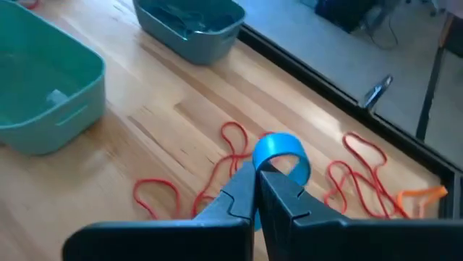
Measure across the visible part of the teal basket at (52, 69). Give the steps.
Actual size ≈ 12.2 cm
Opposite edges: (52, 25), (52, 151)
Size in pixels = 151 − 25 = 126 px
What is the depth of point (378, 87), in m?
0.339
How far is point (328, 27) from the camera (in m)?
2.400
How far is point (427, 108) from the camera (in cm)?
200.1
